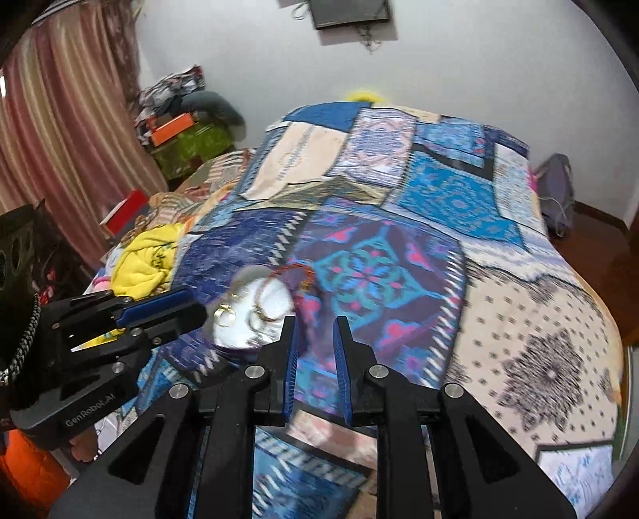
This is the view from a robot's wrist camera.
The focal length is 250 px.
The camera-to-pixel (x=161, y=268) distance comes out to 49.5 centimeters.
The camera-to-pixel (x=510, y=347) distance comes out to 17.1 centimeters.
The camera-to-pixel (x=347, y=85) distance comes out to 110.5 centimeters.
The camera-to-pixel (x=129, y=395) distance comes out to 7.8 centimeters.
